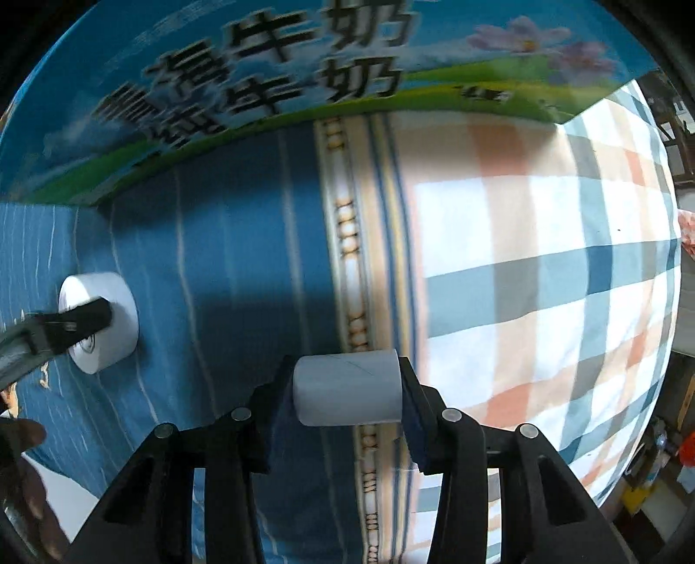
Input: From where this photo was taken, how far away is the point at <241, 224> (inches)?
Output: 4.9 inches
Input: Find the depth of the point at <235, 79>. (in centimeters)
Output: 6.4 centimeters
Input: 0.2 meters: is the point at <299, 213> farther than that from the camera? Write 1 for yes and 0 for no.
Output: 0
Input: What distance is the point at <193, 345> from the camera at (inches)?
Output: 5.3 inches
